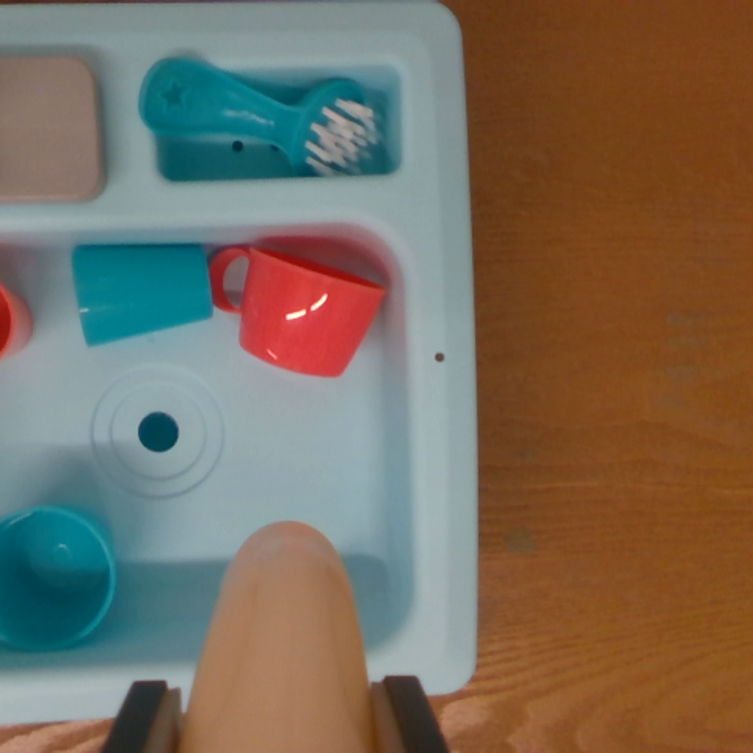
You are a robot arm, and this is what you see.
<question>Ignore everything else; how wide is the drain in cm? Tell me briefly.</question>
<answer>I'd say 1.8 centimeters.</answer>
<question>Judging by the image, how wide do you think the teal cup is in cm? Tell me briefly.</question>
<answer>Best guess: 3.5 centimeters.</answer>
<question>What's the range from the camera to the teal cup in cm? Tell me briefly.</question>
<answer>38.5 centimeters, roughly.</answer>
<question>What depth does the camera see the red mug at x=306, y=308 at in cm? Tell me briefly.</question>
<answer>It's 37.2 centimeters away.</answer>
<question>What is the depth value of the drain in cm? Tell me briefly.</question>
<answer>42.4 centimeters or so.</answer>
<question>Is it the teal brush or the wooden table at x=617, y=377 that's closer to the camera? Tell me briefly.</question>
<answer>The teal brush is in front.</answer>
